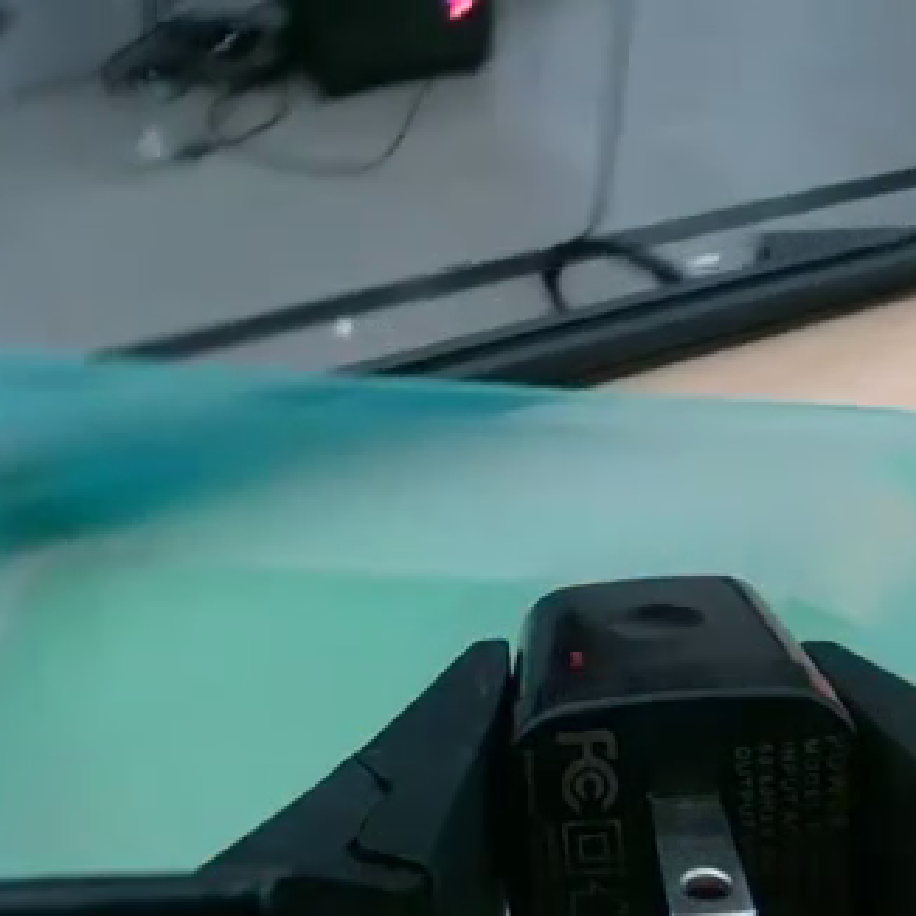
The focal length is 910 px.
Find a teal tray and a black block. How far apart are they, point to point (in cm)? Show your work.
Teal tray: at (229, 566), depth ≈ 26.2 cm
Black block: at (675, 788), depth ≈ 7.9 cm
Offset in the image plane ≈ 10.8 cm
Depth offset = 26.2 - 7.9 = 18.3 cm
Distance = sqrt(offset in the image plane^2 + depth offset^2) = sqrt(10.8^2 + 18.3^2) = 21.2 cm
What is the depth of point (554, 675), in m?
0.086
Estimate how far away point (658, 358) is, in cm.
32.9
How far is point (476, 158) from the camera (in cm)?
198.2
